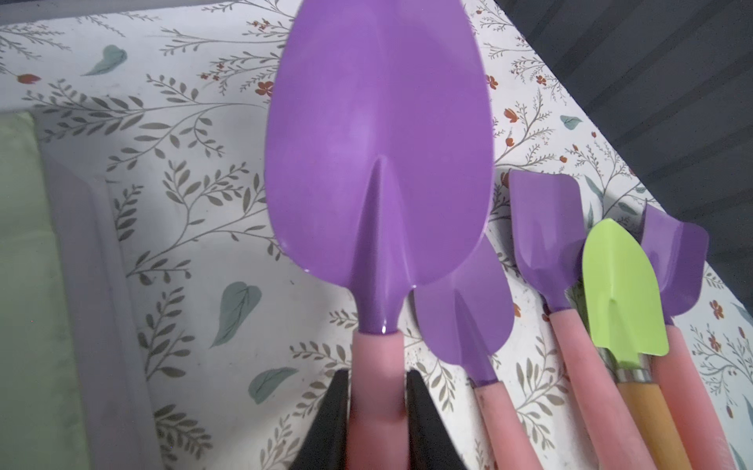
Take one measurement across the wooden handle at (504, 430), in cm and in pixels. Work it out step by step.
Physical size ≈ 1.8 cm
Edge pixels: (489, 437), (520, 424)
Apparent size = √((520 - 489)² + (437 - 424)²) = 34 px
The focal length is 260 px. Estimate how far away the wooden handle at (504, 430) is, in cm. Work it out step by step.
Distance from the camera = focal length · physical size / apparent size = 260 · 1.8 / 34 = 13.8 cm
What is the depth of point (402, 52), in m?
0.07
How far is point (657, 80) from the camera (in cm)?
29.1
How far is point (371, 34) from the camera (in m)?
0.07
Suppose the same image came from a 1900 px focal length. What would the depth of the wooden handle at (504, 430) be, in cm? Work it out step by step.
Distance from the camera = focal length · physical size / apparent size = 1900 · 1.8 / 34 = 100.6 cm
